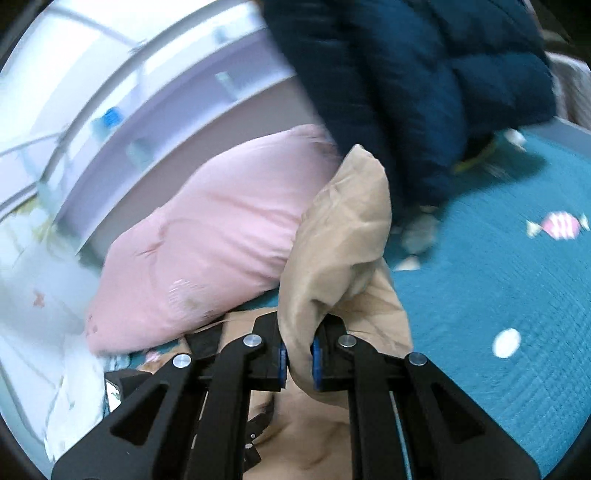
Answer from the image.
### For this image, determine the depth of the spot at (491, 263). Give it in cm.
Estimated at 25.9 cm.

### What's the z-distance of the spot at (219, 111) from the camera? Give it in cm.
Roughly 76.1 cm from the viewpoint.

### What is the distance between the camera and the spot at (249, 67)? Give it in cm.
Its depth is about 68.9 cm.

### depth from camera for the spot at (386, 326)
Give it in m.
The depth is 0.111 m.

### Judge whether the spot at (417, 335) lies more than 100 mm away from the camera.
yep

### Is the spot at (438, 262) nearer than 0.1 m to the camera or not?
nope

